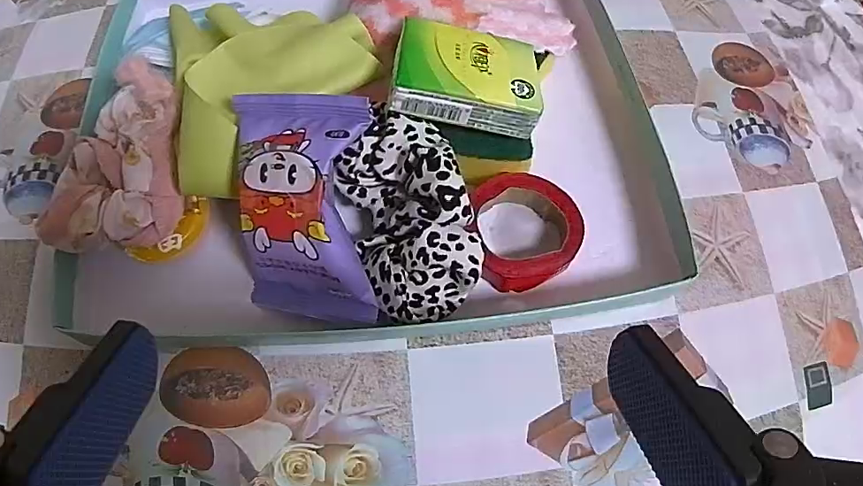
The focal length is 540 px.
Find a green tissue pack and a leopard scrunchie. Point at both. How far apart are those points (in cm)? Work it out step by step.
Green tissue pack: at (470, 74), depth ~ 22.3 cm
Leopard scrunchie: at (413, 225), depth ~ 21.9 cm
Difference in the image plane ~ 6.7 cm
Depth difference = 22.3 - 21.9 = 0.4 cm
Total distance = sqrt(difference in the image plane**2 + depth difference**2) = sqrt(6.7**2 + 0.4**2) = 6.7 cm
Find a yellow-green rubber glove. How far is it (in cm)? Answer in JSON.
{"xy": [271, 61], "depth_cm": 24.2}
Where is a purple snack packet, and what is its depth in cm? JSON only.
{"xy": [294, 207], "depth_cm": 19.8}
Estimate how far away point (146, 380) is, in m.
0.095
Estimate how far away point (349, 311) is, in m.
0.215
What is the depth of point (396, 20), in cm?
24.9
